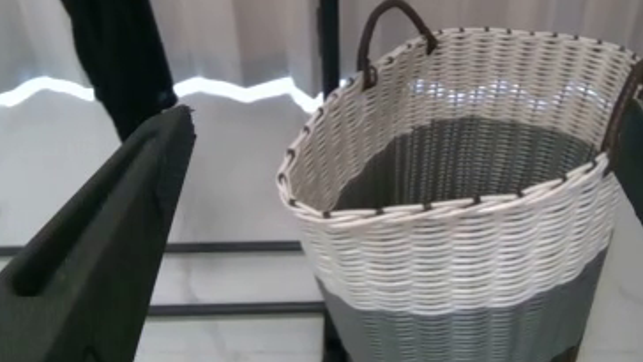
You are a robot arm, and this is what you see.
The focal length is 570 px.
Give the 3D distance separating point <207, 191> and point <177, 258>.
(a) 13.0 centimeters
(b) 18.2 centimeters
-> b
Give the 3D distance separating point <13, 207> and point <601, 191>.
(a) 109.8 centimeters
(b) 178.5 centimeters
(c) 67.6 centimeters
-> a
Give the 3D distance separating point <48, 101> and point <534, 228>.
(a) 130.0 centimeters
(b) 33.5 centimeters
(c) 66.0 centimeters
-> a
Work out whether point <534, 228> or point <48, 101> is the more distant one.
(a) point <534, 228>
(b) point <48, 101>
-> b
